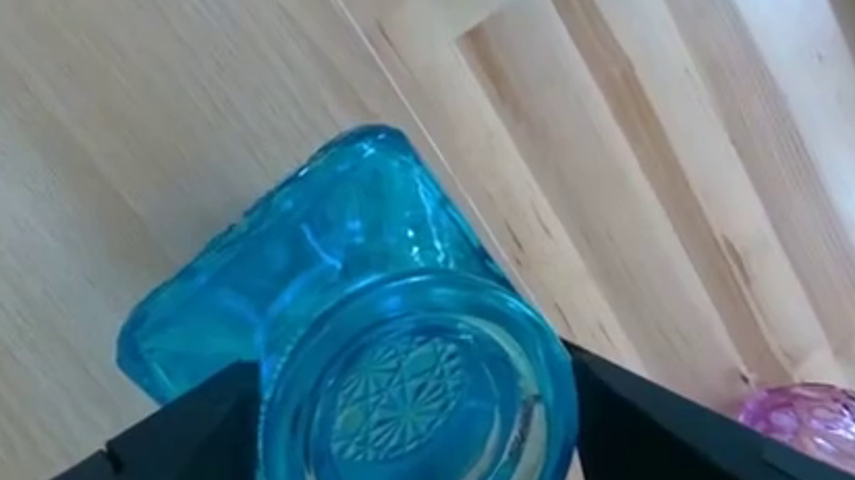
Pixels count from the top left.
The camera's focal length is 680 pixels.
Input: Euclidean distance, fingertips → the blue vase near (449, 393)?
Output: My estimate: 0.5 cm.
